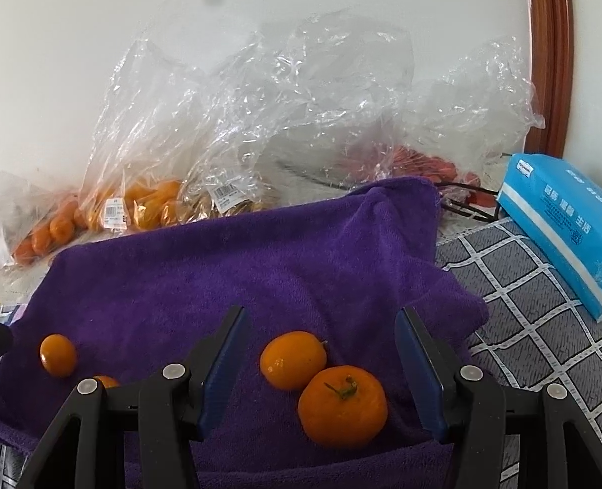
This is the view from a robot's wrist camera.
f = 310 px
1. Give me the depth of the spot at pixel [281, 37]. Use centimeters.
31.9
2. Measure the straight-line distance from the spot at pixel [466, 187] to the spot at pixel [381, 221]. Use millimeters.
129
